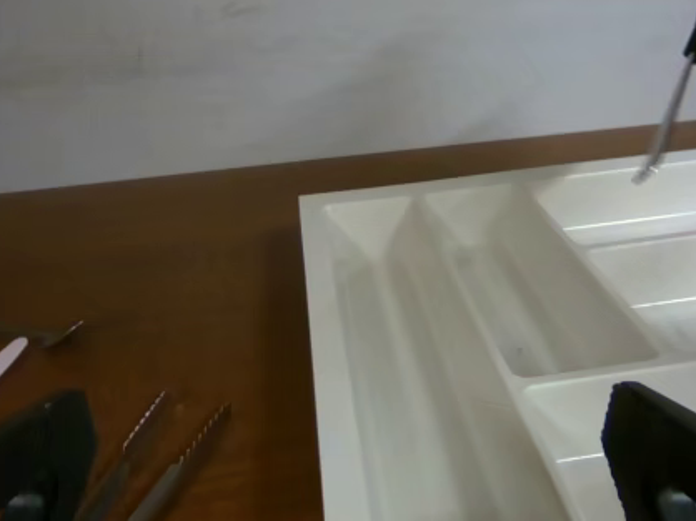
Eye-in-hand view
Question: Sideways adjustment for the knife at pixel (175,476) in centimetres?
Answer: 9.2 to the left

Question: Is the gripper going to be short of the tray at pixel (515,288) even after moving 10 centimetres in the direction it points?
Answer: Yes

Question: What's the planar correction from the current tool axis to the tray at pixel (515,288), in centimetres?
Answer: 11.8 to the right, 14.5 down

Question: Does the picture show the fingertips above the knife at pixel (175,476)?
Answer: Yes

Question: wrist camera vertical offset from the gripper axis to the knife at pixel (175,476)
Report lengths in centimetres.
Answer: 16.8 down

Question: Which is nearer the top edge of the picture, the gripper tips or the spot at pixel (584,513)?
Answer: The gripper tips

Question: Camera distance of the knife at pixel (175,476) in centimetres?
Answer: 27.8

